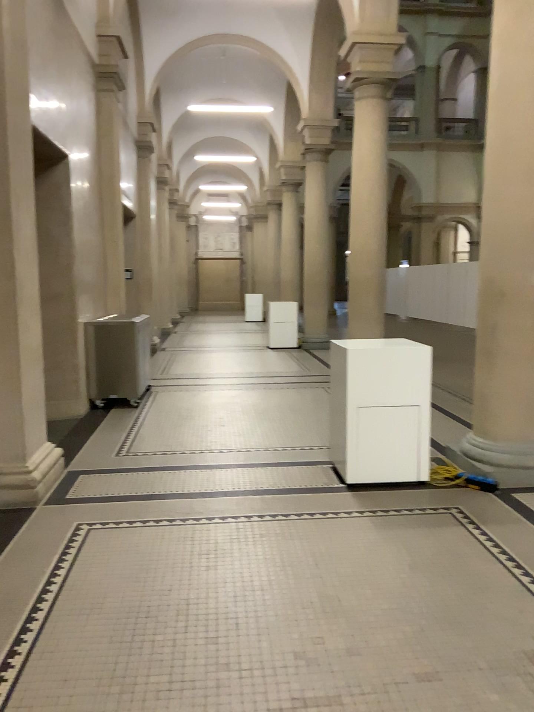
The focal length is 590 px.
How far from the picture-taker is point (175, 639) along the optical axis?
243 centimetres

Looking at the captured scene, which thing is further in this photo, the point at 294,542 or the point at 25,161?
the point at 25,161

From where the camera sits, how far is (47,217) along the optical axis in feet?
14.8

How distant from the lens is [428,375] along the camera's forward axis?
4172mm

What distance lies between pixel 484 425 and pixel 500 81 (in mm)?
2462

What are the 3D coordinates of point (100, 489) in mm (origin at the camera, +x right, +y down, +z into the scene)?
(-1173, 947, 4133)

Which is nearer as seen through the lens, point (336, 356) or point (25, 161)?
point (25, 161)

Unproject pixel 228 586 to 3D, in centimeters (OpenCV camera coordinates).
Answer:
(-19, 112, 283)

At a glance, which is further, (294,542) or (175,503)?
(175,503)

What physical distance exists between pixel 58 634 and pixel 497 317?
3.42 metres

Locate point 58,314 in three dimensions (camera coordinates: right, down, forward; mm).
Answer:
(-1710, -323, 4828)

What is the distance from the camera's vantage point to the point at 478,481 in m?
4.22

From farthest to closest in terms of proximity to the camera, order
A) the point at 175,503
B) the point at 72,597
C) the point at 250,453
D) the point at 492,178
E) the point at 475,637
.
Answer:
the point at 250,453 > the point at 492,178 > the point at 175,503 > the point at 72,597 > the point at 475,637

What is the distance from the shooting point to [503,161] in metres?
4.16

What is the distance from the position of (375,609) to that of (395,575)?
0.33m

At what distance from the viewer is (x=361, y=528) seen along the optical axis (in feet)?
11.5

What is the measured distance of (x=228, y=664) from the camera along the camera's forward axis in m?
2.27

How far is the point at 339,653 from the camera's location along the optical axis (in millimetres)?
2338

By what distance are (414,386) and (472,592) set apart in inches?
64.7

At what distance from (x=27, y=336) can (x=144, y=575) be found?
6.05 feet

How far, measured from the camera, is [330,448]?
4797 millimetres

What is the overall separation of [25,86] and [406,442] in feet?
11.7

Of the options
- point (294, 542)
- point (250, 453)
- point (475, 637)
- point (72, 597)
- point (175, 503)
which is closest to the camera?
point (475, 637)
